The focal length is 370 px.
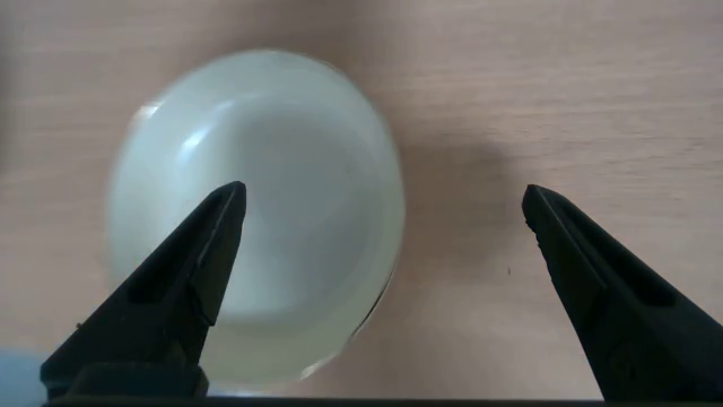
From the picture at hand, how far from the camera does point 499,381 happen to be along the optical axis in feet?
0.454

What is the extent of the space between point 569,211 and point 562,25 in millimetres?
100

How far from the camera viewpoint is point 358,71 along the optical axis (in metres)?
0.176

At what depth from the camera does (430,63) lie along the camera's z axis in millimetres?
168

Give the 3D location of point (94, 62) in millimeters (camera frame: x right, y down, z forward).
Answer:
(-162, -85, 225)

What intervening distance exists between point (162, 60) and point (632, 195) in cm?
24.1

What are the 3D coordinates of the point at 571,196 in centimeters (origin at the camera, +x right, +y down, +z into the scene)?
(8.2, -0.2, 14.3)

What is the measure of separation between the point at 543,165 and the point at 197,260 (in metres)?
0.131

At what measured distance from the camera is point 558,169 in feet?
0.480

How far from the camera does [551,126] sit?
0.491 ft

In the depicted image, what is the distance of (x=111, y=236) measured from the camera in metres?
0.180

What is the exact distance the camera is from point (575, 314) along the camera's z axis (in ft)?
0.304

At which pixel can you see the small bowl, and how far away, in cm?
(259, 214), 17.7 cm

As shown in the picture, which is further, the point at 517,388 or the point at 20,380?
the point at 20,380

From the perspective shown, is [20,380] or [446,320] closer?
[446,320]

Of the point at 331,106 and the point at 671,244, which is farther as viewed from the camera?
the point at 331,106

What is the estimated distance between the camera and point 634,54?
147 millimetres

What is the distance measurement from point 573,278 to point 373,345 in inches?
3.41
